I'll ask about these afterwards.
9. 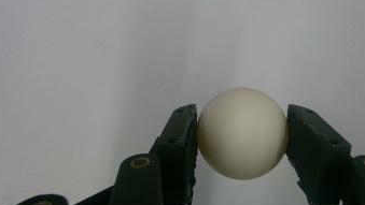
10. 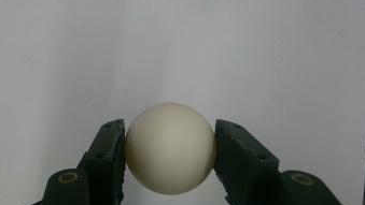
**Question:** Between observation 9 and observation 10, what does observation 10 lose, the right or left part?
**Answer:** left

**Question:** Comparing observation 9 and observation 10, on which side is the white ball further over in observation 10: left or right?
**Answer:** left

